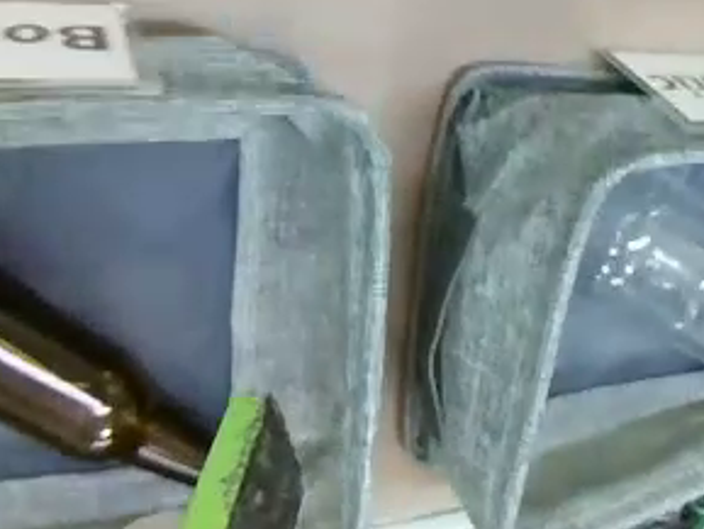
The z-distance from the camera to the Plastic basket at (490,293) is 37.2 cm.
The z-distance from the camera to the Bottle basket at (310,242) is 39.5 cm.
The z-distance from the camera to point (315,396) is 41.6 cm.
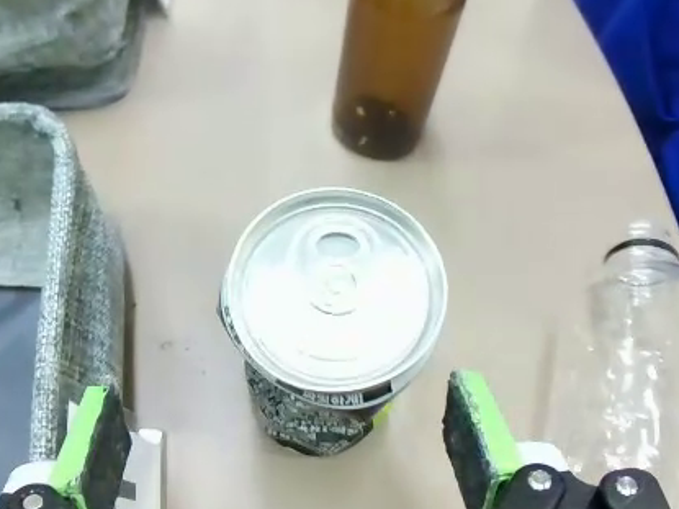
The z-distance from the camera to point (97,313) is 21.2 cm.
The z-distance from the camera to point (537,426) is 26.5 cm.
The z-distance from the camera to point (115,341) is 23.9 cm.
